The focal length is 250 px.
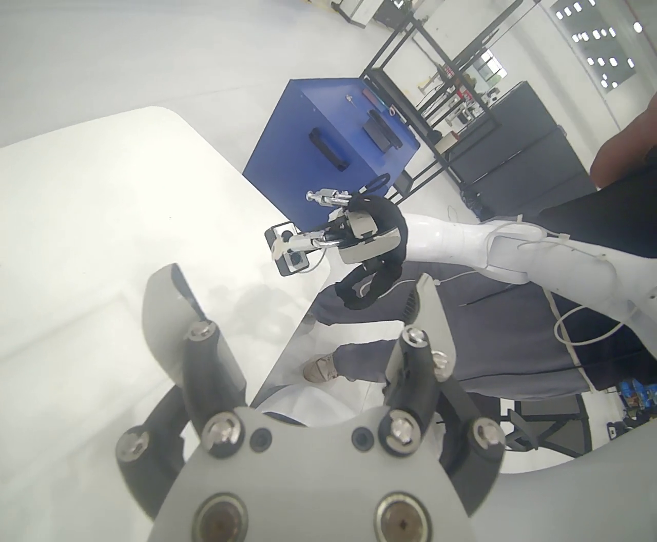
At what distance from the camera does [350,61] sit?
12.265ft

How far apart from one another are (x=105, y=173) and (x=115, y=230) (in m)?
0.124

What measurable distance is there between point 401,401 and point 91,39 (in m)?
2.266

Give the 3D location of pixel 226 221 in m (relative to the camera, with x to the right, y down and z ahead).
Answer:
(-0.208, -0.112, 0.550)

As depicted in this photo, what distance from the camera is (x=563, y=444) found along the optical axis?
1.025 metres

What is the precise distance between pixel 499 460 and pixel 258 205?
2.095 feet

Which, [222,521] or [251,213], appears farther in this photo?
[251,213]

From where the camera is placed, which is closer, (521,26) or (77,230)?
(77,230)

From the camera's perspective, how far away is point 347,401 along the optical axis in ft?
4.086

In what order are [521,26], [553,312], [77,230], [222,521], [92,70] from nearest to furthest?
1. [222,521]
2. [77,230]
3. [553,312]
4. [92,70]
5. [521,26]

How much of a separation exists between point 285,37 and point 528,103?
3322 millimetres

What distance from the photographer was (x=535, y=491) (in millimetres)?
238

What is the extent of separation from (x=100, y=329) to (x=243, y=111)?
188.5 cm

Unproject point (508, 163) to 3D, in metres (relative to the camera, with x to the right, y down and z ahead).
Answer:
(2.827, -1.612, 3.521)

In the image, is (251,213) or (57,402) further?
(251,213)

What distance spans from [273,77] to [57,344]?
264.2cm

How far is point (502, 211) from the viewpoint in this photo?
12.445 ft

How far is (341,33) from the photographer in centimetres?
415.6

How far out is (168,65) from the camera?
150.3cm

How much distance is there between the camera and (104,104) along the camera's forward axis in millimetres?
1141

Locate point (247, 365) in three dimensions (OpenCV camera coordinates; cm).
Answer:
(-12.9, 16.9, 44.0)

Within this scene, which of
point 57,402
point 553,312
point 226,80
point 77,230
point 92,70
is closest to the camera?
point 57,402

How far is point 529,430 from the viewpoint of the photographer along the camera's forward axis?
101.4 centimetres
